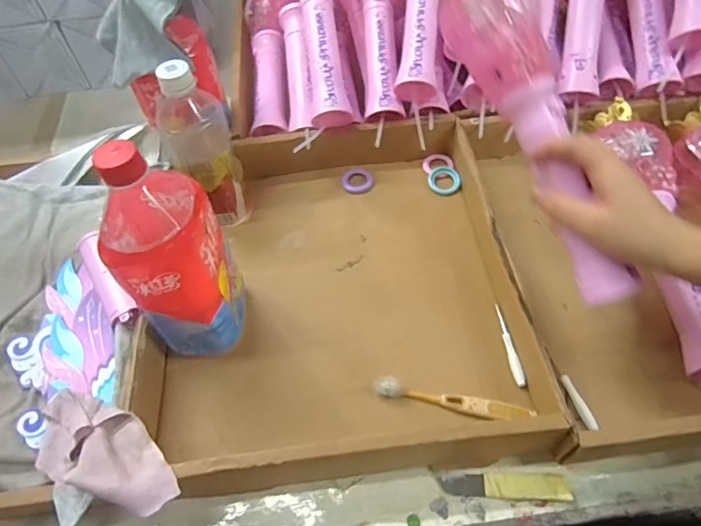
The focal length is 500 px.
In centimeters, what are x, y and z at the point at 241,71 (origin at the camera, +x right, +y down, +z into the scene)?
(-14.5, -25.5, 66.0)

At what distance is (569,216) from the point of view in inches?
15.01

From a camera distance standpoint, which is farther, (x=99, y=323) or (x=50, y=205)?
(x=50, y=205)

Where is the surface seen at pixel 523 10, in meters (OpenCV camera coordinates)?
(0.137, -0.200, 0.394)

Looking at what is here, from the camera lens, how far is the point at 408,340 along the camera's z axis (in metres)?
0.481

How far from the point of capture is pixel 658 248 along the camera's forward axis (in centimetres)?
35.3

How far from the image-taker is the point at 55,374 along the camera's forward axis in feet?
1.403

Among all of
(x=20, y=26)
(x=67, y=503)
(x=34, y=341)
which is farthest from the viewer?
(x=20, y=26)

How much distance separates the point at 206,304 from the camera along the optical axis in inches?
16.14

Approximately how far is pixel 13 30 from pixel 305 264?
20.14 inches

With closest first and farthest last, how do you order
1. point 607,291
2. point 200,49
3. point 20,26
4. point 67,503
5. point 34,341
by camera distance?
point 67,503 < point 607,291 < point 34,341 < point 200,49 < point 20,26

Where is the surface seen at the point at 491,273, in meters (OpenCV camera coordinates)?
(0.147, 0.011, 0.518)

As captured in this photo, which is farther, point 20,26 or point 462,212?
point 20,26

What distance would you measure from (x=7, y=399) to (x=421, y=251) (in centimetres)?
40.6

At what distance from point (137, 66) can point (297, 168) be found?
19.5 cm

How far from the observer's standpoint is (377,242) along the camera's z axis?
0.547 m

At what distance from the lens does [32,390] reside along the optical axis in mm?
425

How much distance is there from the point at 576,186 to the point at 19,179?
1.856ft

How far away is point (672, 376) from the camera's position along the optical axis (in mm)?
449

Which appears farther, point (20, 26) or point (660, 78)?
point (20, 26)

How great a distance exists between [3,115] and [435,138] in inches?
25.13

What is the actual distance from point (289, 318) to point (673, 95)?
20.57 inches

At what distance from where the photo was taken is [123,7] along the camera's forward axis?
0.473 meters
